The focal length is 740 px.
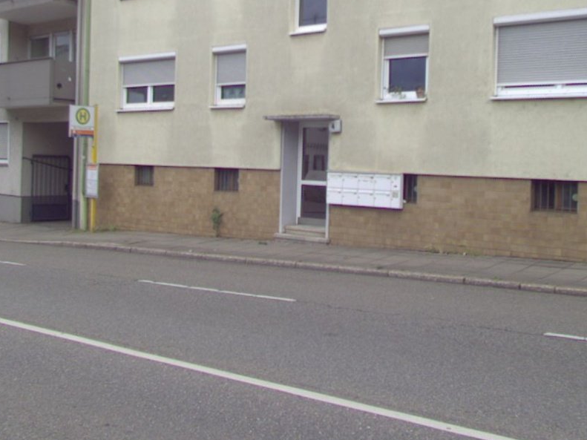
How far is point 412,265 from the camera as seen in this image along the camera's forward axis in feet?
41.9

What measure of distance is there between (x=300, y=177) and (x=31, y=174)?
10560 mm

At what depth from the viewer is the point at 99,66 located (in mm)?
19649

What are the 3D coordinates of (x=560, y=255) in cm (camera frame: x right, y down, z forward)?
(436, 55, 1233)

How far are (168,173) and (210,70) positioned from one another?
2.75m

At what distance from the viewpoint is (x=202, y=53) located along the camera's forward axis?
17212 mm

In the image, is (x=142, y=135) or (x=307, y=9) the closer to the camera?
(x=307, y=9)

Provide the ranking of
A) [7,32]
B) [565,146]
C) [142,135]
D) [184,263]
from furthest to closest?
[7,32], [142,135], [184,263], [565,146]

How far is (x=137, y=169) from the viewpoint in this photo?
19.0m

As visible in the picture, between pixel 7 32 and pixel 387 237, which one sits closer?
pixel 387 237

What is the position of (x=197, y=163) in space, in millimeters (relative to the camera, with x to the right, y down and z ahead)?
(-2252, -1292, 17384)

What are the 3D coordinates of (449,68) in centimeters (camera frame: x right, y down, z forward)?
(282, -267, 1332)

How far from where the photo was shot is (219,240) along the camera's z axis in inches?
673

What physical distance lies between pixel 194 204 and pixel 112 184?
3144mm

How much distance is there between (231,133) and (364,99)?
360 cm

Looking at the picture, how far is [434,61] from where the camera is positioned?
1348 centimetres

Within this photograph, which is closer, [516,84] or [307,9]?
[516,84]

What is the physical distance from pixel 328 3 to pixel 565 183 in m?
5.85

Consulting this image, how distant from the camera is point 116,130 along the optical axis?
63.3 feet

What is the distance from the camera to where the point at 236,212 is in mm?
16798

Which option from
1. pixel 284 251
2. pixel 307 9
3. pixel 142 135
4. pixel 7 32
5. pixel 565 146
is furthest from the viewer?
pixel 7 32

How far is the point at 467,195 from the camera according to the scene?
13.3 metres

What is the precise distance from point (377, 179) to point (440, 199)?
4.34 feet
